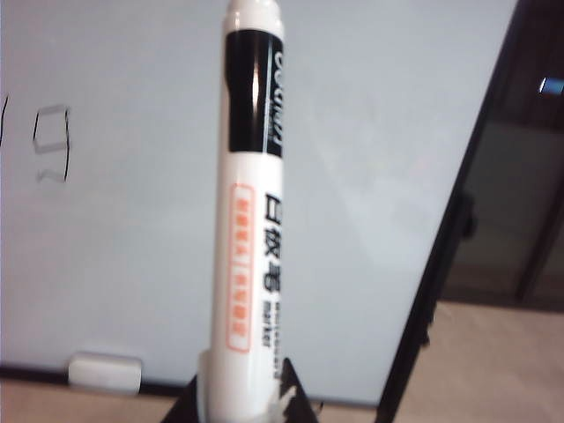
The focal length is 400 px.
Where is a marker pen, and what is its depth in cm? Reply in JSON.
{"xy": [243, 369], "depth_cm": 8.3}
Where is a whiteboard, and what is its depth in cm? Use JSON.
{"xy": [108, 247], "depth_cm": 67.5}
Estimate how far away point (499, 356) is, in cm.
210.7
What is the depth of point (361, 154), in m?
0.62
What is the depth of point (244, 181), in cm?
8.7
